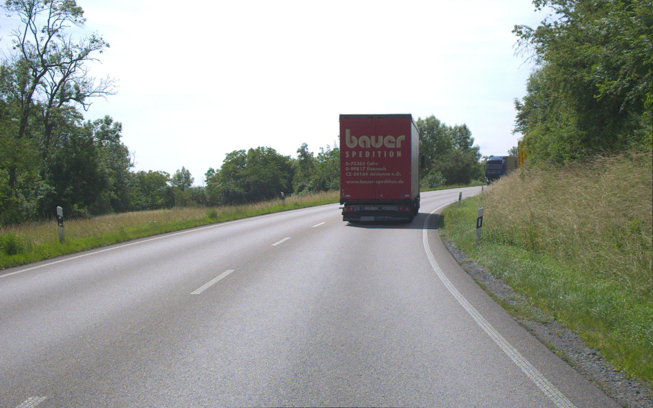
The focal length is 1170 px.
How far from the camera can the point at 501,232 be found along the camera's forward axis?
2687cm

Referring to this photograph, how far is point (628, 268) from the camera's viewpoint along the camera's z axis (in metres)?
16.2

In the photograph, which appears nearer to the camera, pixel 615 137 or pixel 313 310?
pixel 313 310

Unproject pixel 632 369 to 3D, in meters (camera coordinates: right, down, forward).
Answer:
(2.54, 1.39, 9.62)

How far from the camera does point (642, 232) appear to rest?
64.2 feet

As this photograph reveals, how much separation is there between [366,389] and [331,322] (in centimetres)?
408

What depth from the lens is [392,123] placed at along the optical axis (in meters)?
40.4

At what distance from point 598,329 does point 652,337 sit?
1251 mm

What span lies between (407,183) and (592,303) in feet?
88.2

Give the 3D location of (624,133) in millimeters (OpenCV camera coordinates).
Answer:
(8833, -1948, 34272)

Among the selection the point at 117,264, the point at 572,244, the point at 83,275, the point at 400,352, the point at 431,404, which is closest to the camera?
the point at 431,404

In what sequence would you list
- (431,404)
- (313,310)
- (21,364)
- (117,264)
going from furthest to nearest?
(117,264) → (313,310) → (21,364) → (431,404)

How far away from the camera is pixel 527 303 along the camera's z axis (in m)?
15.1

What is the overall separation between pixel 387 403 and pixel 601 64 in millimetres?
28259

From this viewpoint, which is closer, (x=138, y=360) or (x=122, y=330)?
(x=138, y=360)

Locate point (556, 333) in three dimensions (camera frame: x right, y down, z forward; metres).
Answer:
(2.39, 1.37, 12.00)

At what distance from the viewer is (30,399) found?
819cm

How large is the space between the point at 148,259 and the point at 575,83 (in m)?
16.8

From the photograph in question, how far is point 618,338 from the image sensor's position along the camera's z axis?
38.1 ft

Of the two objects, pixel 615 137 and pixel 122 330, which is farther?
pixel 615 137

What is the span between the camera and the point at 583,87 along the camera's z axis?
36.0 metres

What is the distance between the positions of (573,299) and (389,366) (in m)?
5.40

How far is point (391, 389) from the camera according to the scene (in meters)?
8.73
